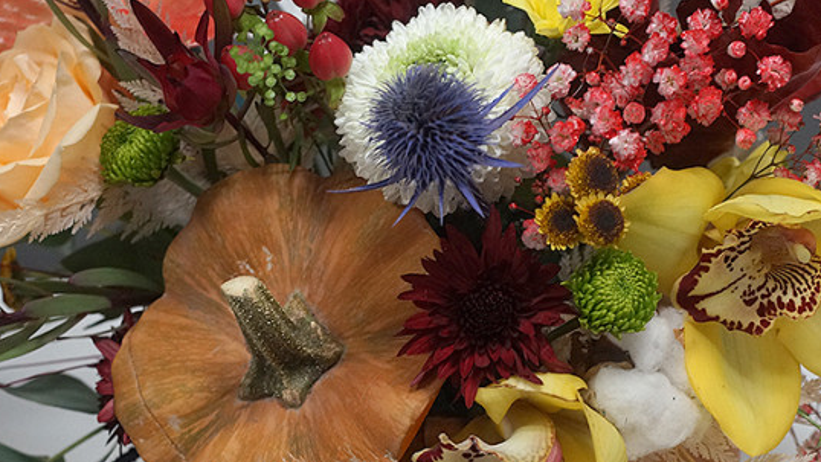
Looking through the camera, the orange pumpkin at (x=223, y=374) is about 55 centimetres away.
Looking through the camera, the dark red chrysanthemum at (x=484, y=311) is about 50 centimetres away.
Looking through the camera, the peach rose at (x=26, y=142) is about 57 centimetres away.
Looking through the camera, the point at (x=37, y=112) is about 56 centimetres away.
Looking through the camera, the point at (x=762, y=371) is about 51 centimetres away.
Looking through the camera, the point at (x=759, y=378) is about 50 centimetres away.
